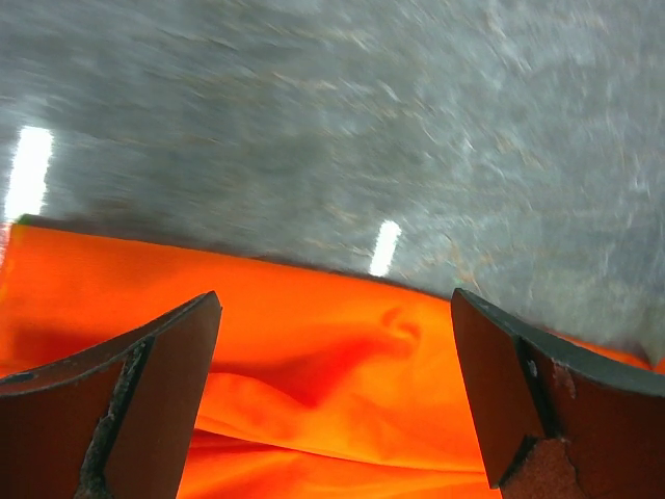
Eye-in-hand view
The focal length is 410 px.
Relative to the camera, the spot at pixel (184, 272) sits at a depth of 176 millimetres.
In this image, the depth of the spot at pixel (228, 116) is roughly 171 millimetres.
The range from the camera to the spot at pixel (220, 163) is 175 millimetres.
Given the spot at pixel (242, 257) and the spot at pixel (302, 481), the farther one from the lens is the spot at pixel (302, 481).
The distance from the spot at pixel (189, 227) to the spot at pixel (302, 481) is 149 millimetres.
